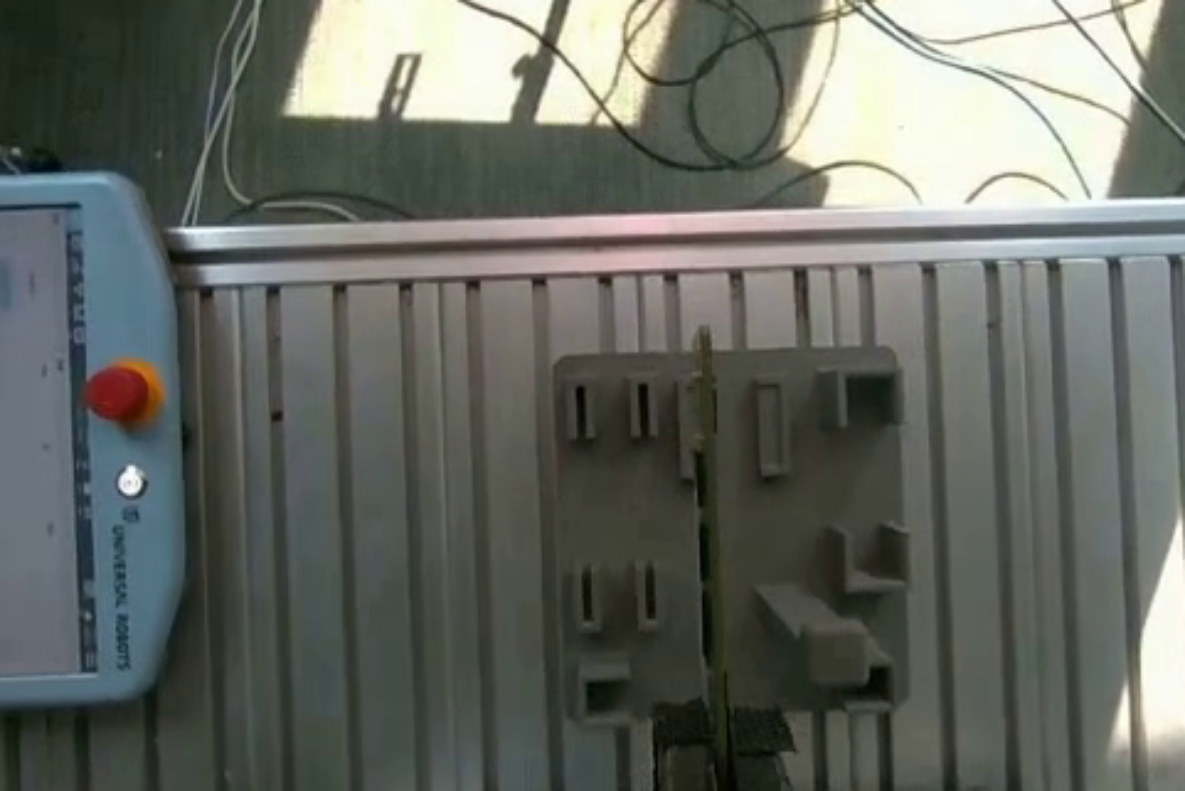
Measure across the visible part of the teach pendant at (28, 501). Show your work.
Actual span ≈ 29.6 cm
Endpoints: (28, 173), (28, 705)
Apparent span = 705 - 173 = 532 px
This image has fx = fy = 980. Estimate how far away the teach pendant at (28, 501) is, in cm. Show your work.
Distance from the camera = focal length · actual span / apparent span = 980 · 29.6 / 532 = 54.5 cm
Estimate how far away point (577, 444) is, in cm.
58.2
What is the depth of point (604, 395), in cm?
58.1
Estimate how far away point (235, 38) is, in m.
1.42
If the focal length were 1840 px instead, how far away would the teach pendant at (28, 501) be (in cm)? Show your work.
Distance from the camera = focal length · actual span / apparent span = 1840 · 29.6 / 532 = 102.4 cm
